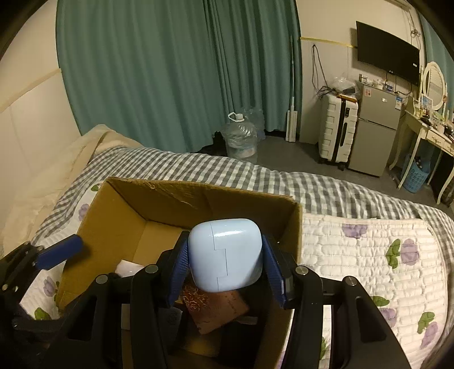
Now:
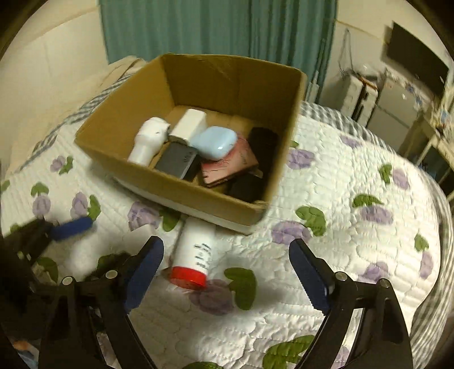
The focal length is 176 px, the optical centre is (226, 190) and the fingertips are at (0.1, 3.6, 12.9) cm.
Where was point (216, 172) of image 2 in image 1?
[208, 324]
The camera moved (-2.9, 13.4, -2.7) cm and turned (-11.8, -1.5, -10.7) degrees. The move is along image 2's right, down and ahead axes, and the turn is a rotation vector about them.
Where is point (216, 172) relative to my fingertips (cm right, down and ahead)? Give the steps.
Same point in image 1: (208, 324)
Lens distortion: too large to triangulate
Depth ~ 20.8 cm
Right of the camera = (x - centre x) * depth / focal length = (216 - 226) * 20.8 / 176 = -1.2 cm
Down from the camera = (y - centre y) * depth / focal length = (172 - 190) * 20.8 / 176 = -2.1 cm
Offset = (right, down, depth) - fingertips = (-1.2, -2.1, 20.8) - (0.1, 3.6, 12.9) = (-1.3, -5.7, 7.9) cm
Between the fingers? no
